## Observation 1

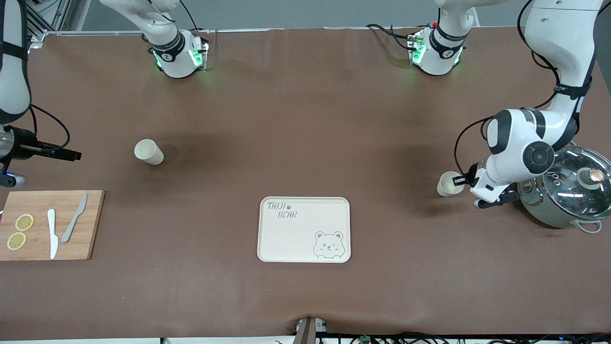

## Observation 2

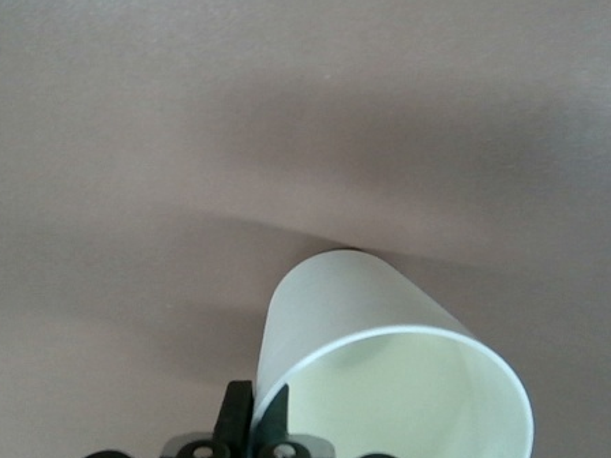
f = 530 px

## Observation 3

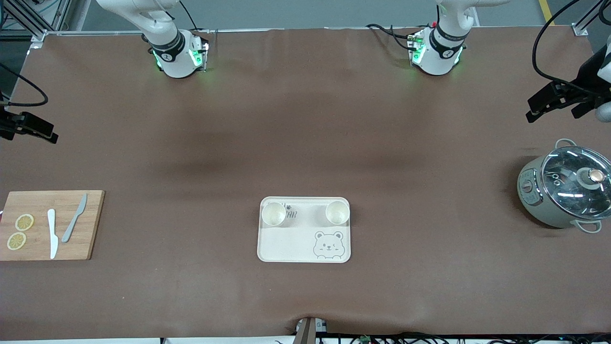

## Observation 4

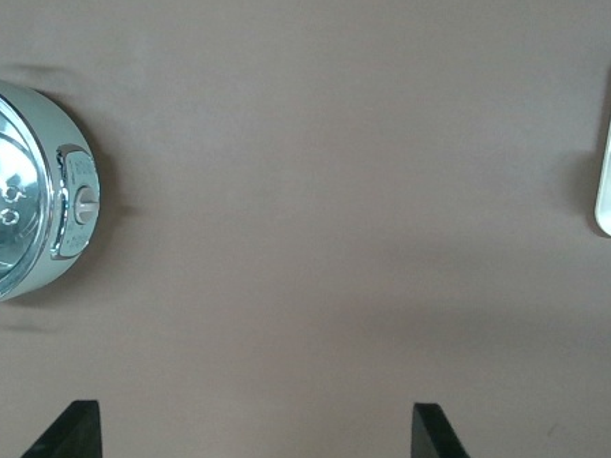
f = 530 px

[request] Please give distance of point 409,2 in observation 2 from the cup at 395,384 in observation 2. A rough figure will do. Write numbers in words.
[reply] Fourteen centimetres
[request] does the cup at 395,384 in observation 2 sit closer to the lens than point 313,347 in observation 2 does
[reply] No
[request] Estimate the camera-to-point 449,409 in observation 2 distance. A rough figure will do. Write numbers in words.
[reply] Seventeen centimetres
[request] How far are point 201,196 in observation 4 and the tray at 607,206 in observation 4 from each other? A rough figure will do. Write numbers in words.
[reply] Forty-eight centimetres
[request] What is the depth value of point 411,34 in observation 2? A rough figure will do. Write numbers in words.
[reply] Nineteen centimetres
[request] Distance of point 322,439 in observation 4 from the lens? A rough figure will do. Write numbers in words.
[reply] Sixty-seven centimetres
